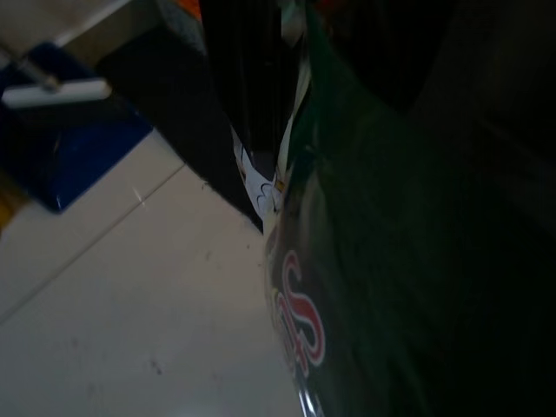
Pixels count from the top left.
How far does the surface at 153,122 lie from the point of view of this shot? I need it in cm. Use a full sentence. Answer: Looking through the camera, the surface at 153,122 is about 57.5 centimeters away.
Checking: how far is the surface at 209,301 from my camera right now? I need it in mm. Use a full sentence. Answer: The surface at 209,301 appears at a camera distance of 484 millimeters.
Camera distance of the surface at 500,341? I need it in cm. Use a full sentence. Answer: Relative to the camera, the surface at 500,341 sits at a depth of 5.3 centimeters.
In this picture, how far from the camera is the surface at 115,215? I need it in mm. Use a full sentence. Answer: The surface at 115,215 is at a depth of 536 millimeters.
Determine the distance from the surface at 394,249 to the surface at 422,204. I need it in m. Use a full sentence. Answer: The actual distance between the surface at 394,249 and the surface at 422,204 is close to 0.010 meters.
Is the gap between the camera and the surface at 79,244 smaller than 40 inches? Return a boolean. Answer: true
